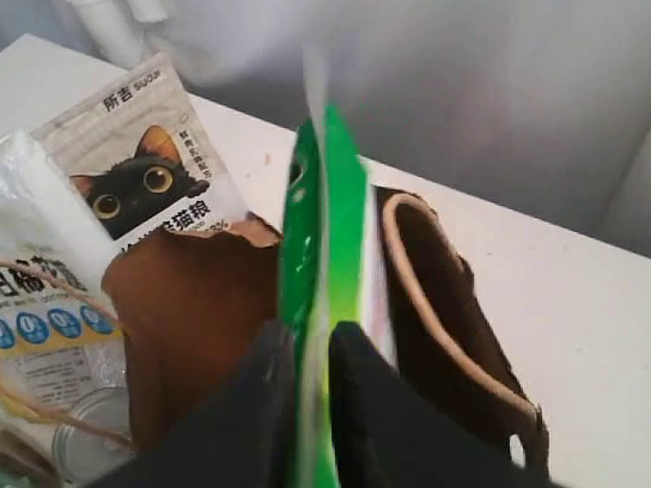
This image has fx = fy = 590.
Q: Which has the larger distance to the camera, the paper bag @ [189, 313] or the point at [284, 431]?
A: the paper bag @ [189, 313]
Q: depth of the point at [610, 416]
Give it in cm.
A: 50.4 centimeters
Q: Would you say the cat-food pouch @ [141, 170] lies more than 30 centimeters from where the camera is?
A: yep
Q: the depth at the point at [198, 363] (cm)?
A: 35.7 centimeters
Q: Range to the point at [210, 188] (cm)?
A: 61.3 centimeters
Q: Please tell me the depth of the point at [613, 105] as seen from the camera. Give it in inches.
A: 26.1 inches
